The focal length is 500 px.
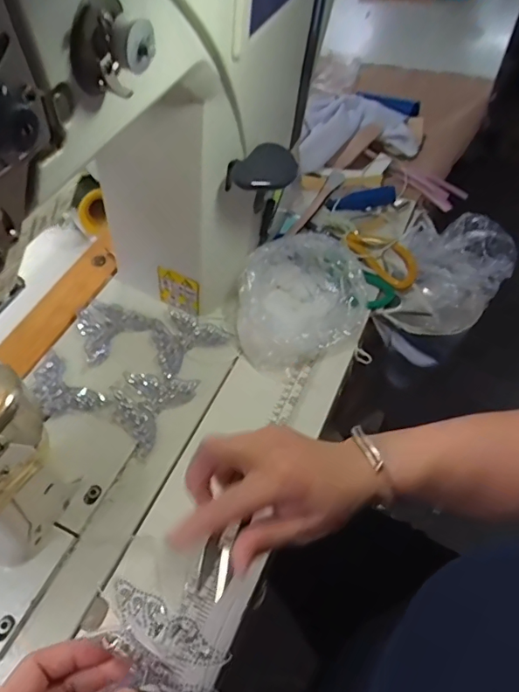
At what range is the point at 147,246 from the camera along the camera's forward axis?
512 millimetres

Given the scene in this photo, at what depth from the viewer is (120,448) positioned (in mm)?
471

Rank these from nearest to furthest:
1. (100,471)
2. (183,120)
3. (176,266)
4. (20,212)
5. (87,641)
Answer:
(20,212)
(87,641)
(183,120)
(100,471)
(176,266)

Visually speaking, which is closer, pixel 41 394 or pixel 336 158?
pixel 41 394

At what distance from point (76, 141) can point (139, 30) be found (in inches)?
2.16

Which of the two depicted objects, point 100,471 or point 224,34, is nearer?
point 224,34

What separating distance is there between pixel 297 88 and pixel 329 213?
0.187m

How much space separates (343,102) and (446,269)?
1.057ft

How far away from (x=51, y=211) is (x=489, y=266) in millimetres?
512

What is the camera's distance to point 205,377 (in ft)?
1.738

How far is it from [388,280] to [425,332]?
0.254 ft

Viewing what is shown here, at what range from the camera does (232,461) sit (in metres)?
0.317

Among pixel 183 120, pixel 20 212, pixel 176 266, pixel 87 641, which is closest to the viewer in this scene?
pixel 20 212

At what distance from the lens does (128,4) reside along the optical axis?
22.3 centimetres

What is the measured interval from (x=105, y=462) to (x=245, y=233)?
0.268 meters

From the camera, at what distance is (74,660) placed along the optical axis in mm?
284

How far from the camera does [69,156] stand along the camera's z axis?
0.752ft

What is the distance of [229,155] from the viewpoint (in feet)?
1.382

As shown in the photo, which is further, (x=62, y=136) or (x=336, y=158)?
(x=336, y=158)

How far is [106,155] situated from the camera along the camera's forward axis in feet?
1.487

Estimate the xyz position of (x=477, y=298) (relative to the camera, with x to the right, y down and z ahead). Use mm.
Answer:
(273, -60, 629)

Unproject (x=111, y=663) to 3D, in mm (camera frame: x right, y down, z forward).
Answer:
(-86, 184, 291)

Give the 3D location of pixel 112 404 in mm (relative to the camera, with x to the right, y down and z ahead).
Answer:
(-144, 57, 492)
